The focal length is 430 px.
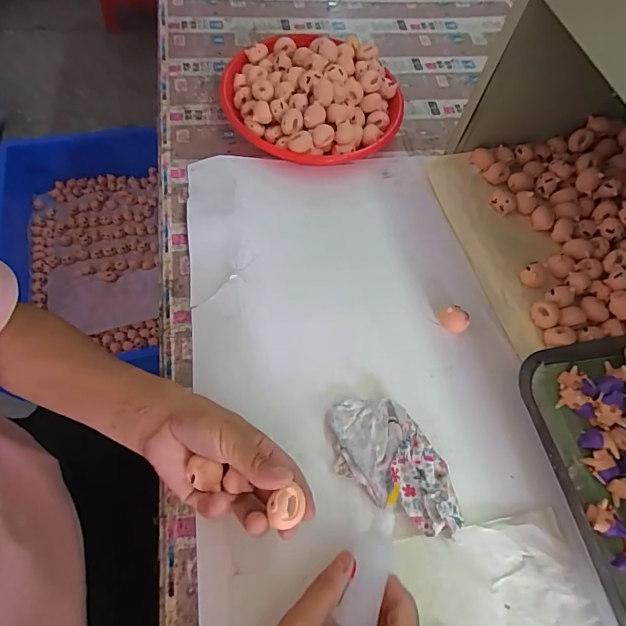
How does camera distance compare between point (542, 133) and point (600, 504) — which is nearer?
point (600, 504)

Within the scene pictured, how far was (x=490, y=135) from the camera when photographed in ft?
1.732

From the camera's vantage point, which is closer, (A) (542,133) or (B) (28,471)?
(B) (28,471)

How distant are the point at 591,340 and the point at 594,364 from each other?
2.4 cm

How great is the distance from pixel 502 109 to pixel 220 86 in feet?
1.188

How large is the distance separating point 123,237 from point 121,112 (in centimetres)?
89.8

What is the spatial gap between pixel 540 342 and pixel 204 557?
1.242 ft

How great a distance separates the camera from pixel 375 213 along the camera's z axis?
509 millimetres

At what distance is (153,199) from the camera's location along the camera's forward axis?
113.2 cm

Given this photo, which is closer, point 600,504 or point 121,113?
point 600,504

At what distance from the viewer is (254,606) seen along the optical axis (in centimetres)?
33.4

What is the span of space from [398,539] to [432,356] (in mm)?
175

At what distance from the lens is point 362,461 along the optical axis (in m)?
0.377

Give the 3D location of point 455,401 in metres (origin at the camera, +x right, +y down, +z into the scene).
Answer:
(0.142, 0.088, 0.425)

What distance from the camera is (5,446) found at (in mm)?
383

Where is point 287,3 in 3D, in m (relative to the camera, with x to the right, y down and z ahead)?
(-0.043, -0.517, 0.698)

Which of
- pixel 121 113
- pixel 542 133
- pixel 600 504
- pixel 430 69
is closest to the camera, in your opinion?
pixel 600 504

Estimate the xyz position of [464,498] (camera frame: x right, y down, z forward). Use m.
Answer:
(0.134, 0.164, 0.381)

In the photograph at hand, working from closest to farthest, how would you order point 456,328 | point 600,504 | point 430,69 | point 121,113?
point 600,504, point 456,328, point 430,69, point 121,113

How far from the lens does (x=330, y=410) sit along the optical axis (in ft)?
1.317

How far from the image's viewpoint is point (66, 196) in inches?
45.18

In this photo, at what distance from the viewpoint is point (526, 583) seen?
35.7cm

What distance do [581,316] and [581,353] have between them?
4.4 cm
